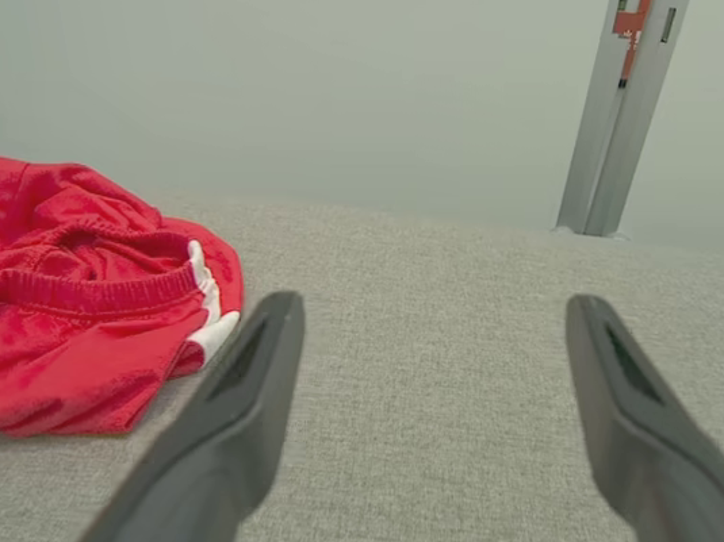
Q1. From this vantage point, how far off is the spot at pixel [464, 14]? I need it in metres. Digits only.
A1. 0.685

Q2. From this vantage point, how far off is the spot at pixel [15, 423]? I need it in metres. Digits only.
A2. 0.261

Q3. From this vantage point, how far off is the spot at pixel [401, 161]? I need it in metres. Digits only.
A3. 0.771

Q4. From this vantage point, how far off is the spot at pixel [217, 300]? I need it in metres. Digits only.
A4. 0.332

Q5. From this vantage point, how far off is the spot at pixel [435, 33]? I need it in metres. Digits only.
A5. 0.698

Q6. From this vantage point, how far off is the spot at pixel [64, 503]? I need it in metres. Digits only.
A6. 0.240

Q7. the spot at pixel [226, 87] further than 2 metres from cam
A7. no

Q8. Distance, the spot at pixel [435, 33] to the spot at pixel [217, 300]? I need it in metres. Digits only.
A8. 0.478

